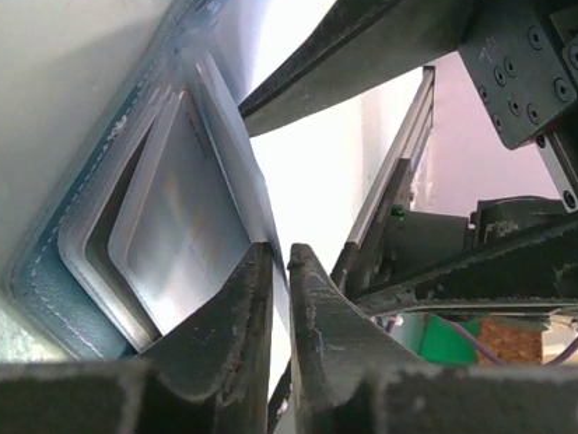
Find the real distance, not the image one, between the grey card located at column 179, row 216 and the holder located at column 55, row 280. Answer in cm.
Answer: 4.4 cm
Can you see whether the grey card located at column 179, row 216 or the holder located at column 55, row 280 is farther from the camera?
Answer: the grey card
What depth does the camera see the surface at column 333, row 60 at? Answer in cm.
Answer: 15.6 cm
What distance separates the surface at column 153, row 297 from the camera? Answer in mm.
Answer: 152 mm
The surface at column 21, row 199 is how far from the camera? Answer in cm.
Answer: 11.9 cm
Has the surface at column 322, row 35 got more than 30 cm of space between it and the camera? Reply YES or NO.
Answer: NO
